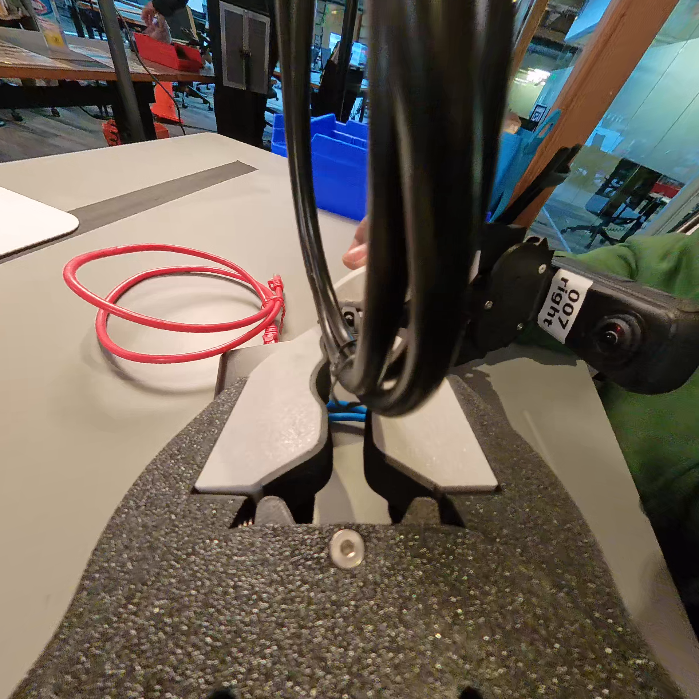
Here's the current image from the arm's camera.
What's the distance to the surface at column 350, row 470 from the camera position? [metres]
0.197 m
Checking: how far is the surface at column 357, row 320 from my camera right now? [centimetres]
15.0 cm
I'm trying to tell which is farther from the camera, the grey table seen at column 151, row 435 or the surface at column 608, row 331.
the grey table seen at column 151, row 435
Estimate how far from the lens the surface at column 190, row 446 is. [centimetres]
7.2 cm
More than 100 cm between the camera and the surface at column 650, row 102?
yep
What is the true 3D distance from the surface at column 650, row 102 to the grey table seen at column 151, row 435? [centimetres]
480.8 cm
